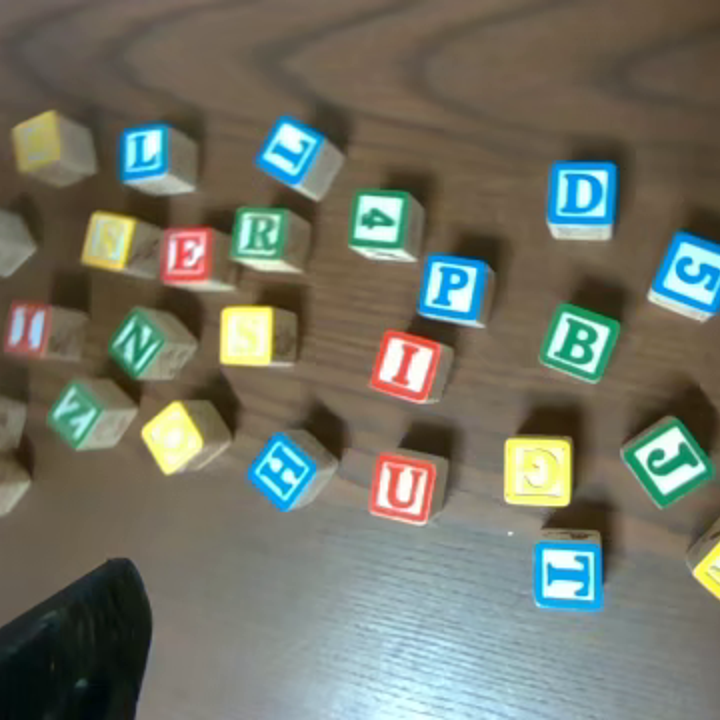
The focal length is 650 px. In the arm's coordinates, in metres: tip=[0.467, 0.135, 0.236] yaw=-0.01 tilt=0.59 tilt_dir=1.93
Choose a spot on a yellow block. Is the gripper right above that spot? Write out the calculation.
Yellow block: at (539, 457)
Where the gripper would land: (549, 483)
Error right in the image ≈ -0.004 m
Error up in the image ≈ 0.012 m
Image right, in the arm's axes = (cos(yaw), sin(yaw)) = (cos(-0.01), sin(-0.01)) = (1.000, -0.010)
Image up, in the arm's axes = (-sin(yaw), cos(yaw)) = (0.010, 1.000)
Move = error right × image right + error up × image up = -0.004 × (1.000, -0.010) + 0.012 × (0.010, 1.000) = (-0.004, 0.012) m
New position = tip + move = (0.467, 0.135) + (-0.004, 0.012) = (0.463, 0.147) m
Distance to move = √((-0.004)² + 0.012²) = 0.013 m
Lined up (within 0.02 m)? 0.013 < 0.02, so yes
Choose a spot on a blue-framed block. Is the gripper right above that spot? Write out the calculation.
Blue-framed block: at (589, 553)
Where the gripper would land: (549, 483)
Error right in the image ≈ 0.017 m
Error up in the image ≈ -0.031 m
Image right, in the arm's axes = (cos(yaw), sin(yaw)) = (cos(-0.01), sin(-0.01)) = (1.000, -0.010)
Image up, in the arm's axes = (-sin(yaw), cos(yaw)) = (0.010, 1.000)
Move = error right × image right + error up × image up = 0.017 × (1.000, -0.010) + (-0.031) × (0.010, 1.000) = (0.017, -0.031) m
New position = tip + move = (0.467, 0.135) + (0.017, -0.031) = (0.484, 0.104) m
Distance to move = √(0.017² + (-0.031)²) = 0.035 m
Lined up (within 0.02 m)? 0.035 ≥ 0.02, so no
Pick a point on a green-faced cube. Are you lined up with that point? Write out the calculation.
Green-faced cube: at (665, 457)
Where the gripper would land: (549, 483)
Error right in the image ≈ 0.051 m
Error up in the image ≈ 0.013 m
Image right, in the arm's axes = (cos(yaw), sin(yaw)) = (cos(-0.01), sin(-0.01)) = (1.000, -0.010)
Image up, in the arm's axes = (-sin(yaw), cos(yaw)) = (0.010, 1.000)
Move = error right × image right + error up × image up = 0.051 × (1.000, -0.010) + 0.013 × (0.010, 1.000) = (0.051, 0.012) m
New position = tip + move = (0.467, 0.135) + (0.051, 0.012) = (0.518, 0.147) m
Distance to move = √(0.051² + 0.012²) = 0.052 m
Lined up (within 0.02 m)? 0.052 ≥ 0.02, so no
